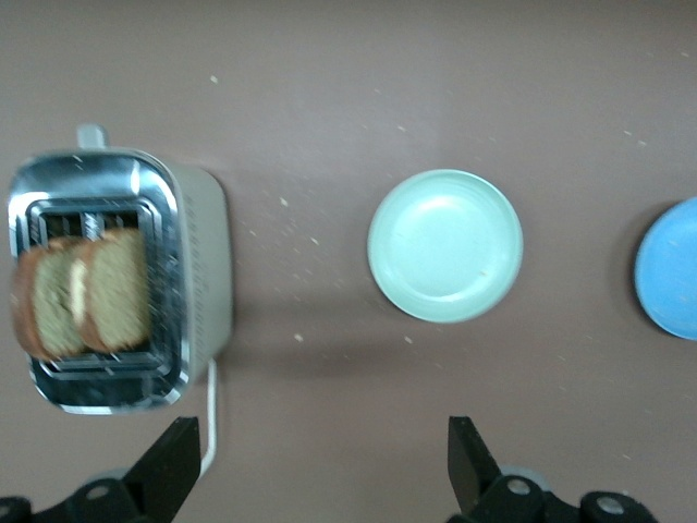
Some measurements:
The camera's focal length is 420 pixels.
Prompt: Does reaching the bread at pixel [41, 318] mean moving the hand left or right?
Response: The answer is left.

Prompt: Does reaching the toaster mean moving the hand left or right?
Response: The answer is left.

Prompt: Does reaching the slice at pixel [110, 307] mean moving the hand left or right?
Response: The answer is left.

